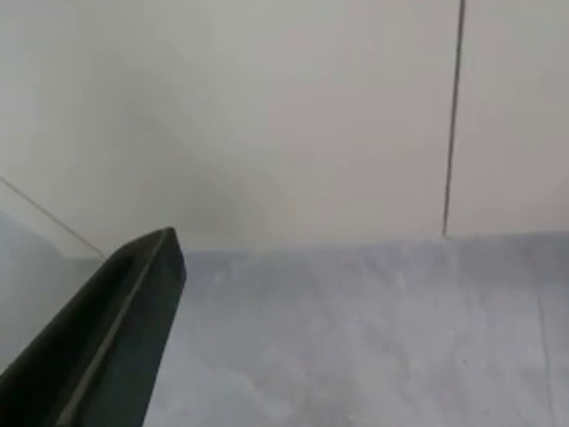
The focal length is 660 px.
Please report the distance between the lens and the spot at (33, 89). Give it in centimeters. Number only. 46.1
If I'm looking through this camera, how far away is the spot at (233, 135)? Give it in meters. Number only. 0.500
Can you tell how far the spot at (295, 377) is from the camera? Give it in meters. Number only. 0.797
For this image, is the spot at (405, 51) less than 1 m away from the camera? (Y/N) Y
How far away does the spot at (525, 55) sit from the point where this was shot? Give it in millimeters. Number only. 395
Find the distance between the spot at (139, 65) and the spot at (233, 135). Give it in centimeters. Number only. 9.3
